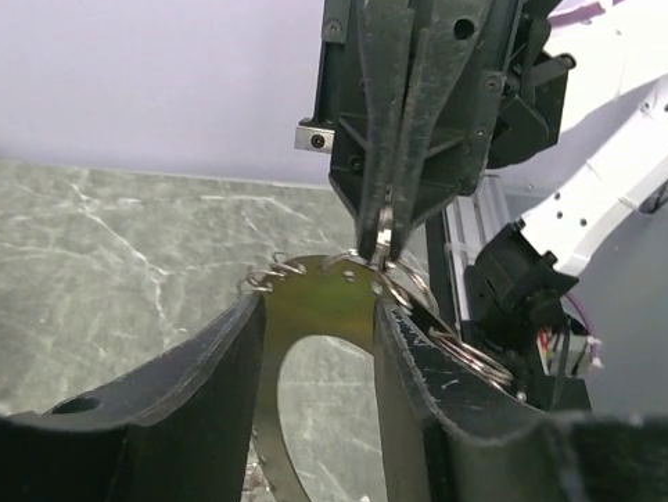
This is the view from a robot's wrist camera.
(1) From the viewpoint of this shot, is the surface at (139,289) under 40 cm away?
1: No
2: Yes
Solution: 1
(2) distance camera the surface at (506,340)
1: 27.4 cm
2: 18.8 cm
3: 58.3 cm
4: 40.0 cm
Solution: 3
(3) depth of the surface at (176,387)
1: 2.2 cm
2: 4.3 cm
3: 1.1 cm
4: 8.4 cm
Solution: 4
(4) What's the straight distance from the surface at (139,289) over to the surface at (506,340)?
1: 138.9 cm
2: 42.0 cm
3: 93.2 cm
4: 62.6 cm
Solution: 2
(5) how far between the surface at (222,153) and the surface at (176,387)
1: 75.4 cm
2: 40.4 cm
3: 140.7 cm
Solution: 1
